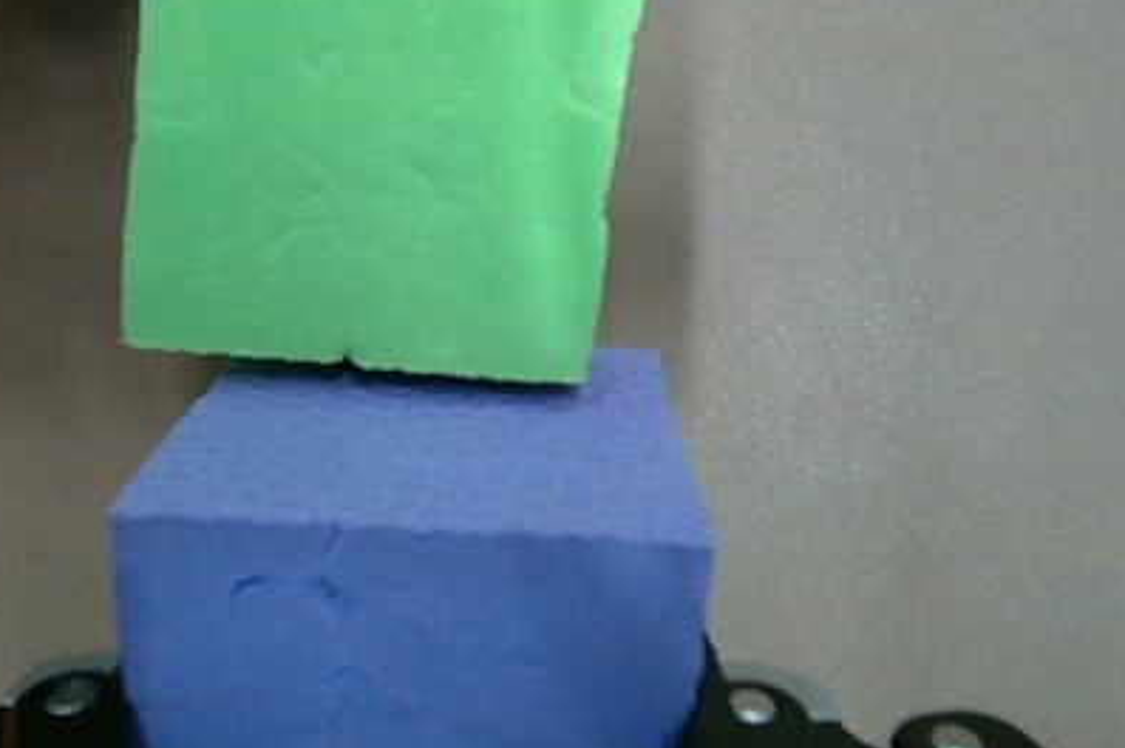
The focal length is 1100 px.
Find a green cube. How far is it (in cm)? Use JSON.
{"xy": [375, 128], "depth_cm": 12.4}
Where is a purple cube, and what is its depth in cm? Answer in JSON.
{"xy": [412, 621], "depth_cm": 11.0}
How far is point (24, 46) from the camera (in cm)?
18.8
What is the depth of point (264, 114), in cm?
12.4
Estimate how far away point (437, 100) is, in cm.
12.4
